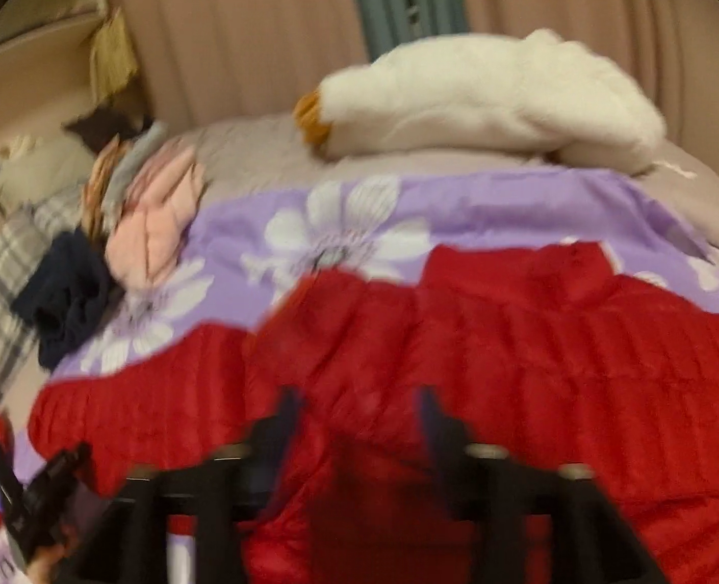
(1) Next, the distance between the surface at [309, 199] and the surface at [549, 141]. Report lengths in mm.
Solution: 309 mm
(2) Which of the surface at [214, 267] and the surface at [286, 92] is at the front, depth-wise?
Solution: The surface at [214, 267]
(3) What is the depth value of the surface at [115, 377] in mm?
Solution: 240 mm
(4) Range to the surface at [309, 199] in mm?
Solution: 377 mm
